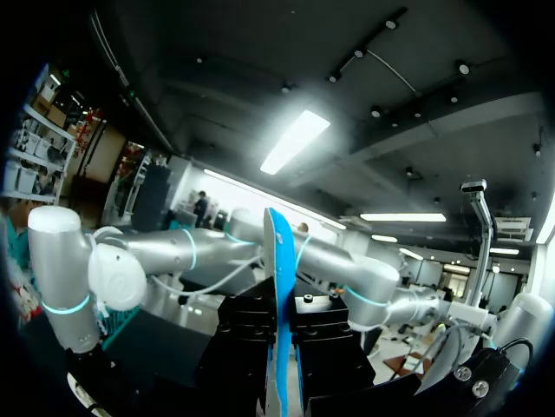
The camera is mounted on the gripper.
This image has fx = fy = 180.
is the point at (279, 125) further away than 3.9 m from cam
Return JSON.
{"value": false}
Is it the case that the point at (380, 140) is closer to the camera than the point at (166, 150)? Return JSON.
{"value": true}
Which lies at a shorter distance from the camera: the point at (167, 81) or the point at (194, 166)? Return JSON.
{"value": "point at (167, 81)"}
Find the distance between the point at (256, 128) and the camera. (Unit: m) No need to be exact. Return JSON.
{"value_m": 3.1}
